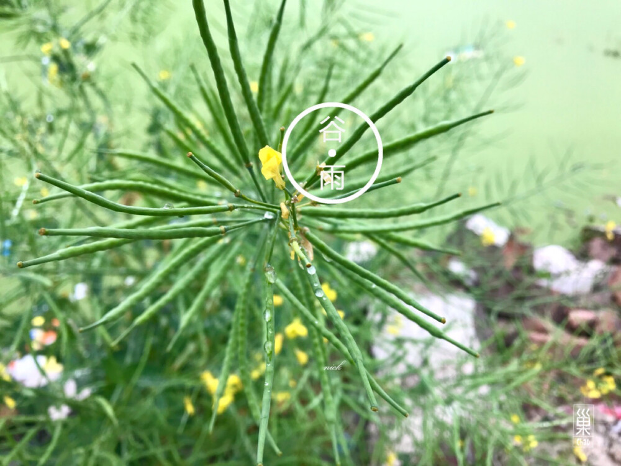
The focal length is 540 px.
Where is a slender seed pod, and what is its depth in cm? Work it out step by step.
Pixel: (143, 210)
Opposite edges: (35, 174), (277, 210)
Span in pixels = √((277 − 35)² + (210 − 174)²) = 245 px
True span ≈ 7.2 cm
Depth = focal length × true span / span in pixels = 540 × 7.2 / 245 = 15.9 cm
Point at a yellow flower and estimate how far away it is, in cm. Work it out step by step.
Pixel: (271, 165)
Opposite edges: (265, 146), (279, 189)
Span in pixels = √((279 − 265)² + (189 − 146)²) = 45 px
True span ≈ 1.4 cm
Depth = focal length × true span / span in pixels = 540 × 1.4 / 45 = 16.8 cm
